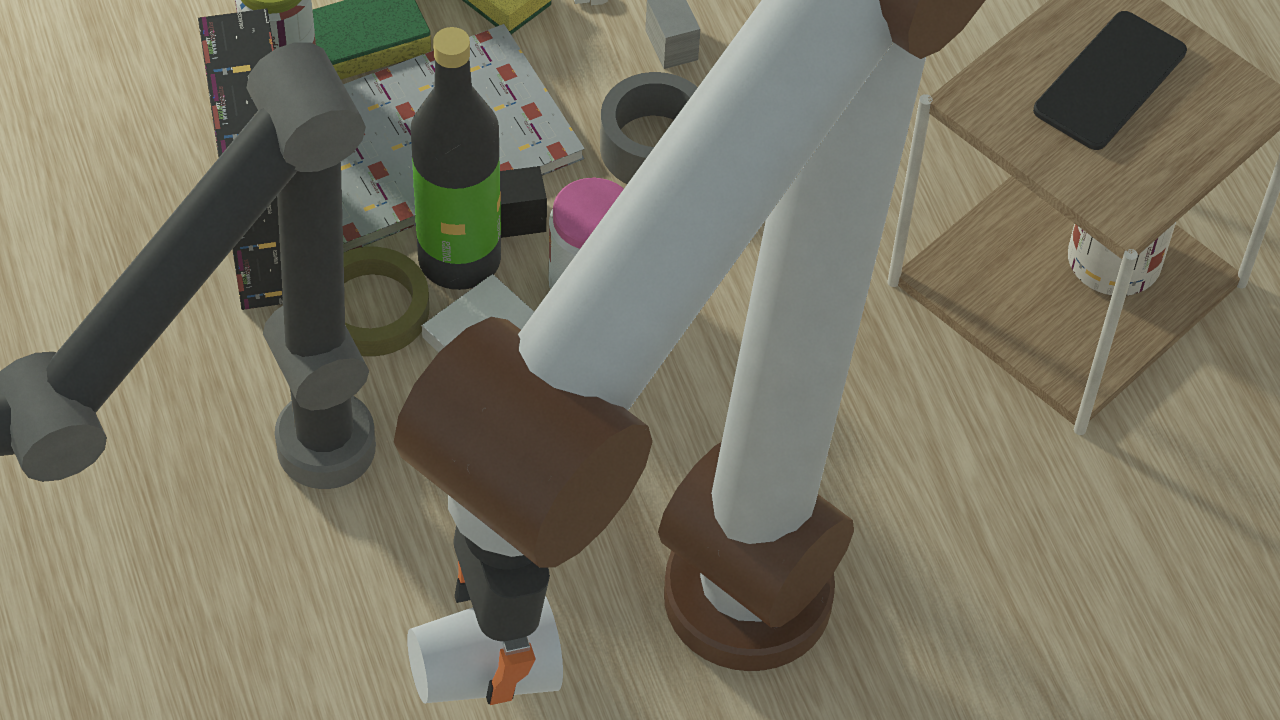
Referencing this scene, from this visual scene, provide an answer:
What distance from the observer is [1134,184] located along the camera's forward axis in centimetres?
236.1

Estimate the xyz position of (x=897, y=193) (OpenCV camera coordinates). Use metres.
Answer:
(0.240, -0.155, 2.680)

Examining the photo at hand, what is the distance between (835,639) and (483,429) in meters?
0.755

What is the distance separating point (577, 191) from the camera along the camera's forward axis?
252.7 centimetres

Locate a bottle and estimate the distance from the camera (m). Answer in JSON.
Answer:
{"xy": [456, 173], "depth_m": 2.461}

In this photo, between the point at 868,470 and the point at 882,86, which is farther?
the point at 868,470

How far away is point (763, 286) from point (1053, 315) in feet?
1.947

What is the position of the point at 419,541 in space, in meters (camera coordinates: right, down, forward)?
(-0.188, 0.155, 2.454)

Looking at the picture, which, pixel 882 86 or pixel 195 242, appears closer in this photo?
pixel 882 86

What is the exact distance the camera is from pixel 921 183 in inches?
105.80

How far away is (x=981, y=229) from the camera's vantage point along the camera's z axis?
264.2cm

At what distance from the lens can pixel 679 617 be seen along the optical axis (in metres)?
2.384

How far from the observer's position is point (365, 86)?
8.896ft

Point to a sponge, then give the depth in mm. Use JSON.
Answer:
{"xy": [370, 34], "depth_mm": 2727}

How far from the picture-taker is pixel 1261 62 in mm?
2783

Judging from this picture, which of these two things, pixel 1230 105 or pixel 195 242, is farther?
pixel 1230 105

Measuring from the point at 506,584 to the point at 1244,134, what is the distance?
0.866 metres

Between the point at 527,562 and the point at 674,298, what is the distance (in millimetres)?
216

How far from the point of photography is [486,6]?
2766mm
